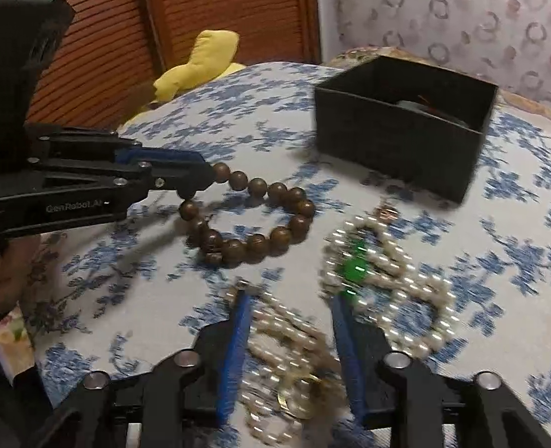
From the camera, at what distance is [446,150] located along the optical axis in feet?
0.559

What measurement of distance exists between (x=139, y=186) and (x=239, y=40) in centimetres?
105.0

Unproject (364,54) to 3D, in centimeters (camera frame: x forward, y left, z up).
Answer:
(120.7, -39.4, 76.6)

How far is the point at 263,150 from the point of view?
267mm

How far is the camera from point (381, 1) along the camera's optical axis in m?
1.619

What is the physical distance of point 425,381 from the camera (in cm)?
6.7

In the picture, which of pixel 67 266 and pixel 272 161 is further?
pixel 272 161

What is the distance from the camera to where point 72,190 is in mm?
109

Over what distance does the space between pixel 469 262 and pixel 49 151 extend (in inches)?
10.28

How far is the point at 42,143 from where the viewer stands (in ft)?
0.455

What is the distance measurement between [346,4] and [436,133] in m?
2.274

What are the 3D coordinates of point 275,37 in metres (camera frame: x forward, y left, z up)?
(1.095, 0.009, 0.755)

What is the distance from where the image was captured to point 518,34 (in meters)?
1.150

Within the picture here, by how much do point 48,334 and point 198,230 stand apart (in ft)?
0.423

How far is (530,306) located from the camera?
124 mm

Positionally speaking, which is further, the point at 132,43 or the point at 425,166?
the point at 132,43

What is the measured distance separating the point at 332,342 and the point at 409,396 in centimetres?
7.5

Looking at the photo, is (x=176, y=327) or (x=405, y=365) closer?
(x=405, y=365)

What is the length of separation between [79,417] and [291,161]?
0.227 m

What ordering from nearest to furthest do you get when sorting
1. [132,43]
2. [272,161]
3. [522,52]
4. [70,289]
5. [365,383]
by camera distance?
1. [365,383]
2. [70,289]
3. [272,161]
4. [132,43]
5. [522,52]

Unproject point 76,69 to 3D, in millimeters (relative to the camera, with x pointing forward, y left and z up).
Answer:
(629, 541, 411)

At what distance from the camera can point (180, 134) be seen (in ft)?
1.048

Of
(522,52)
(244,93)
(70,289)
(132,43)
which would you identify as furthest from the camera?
(522,52)
